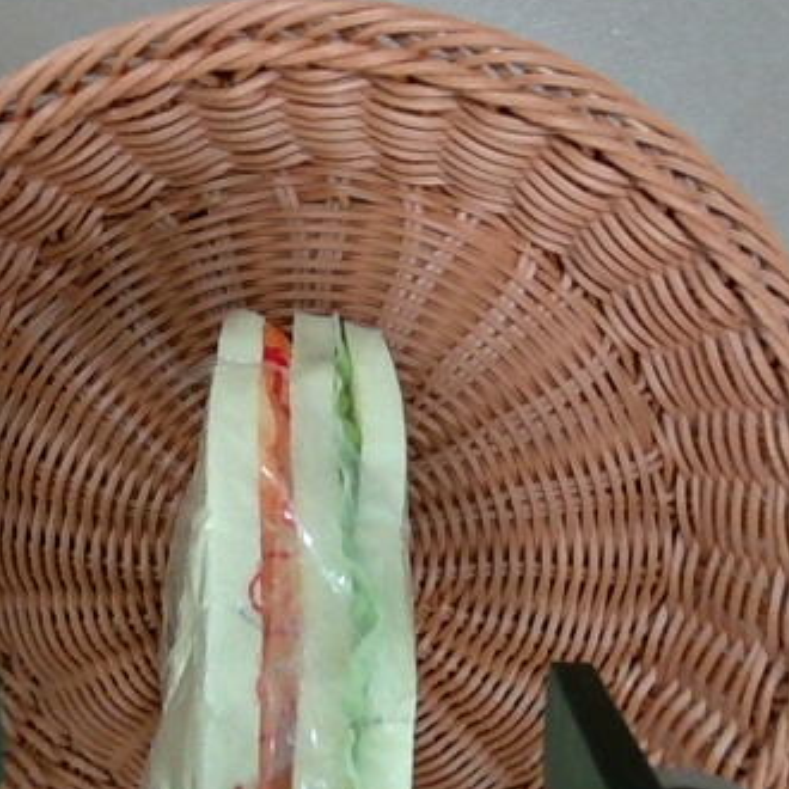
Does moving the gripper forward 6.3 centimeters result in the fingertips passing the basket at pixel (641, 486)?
no
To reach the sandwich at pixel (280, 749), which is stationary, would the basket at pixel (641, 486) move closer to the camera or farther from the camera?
closer
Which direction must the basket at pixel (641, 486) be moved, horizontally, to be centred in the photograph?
left
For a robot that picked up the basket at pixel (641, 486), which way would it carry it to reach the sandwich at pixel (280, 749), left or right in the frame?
left
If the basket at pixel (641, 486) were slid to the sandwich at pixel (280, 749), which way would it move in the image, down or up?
down
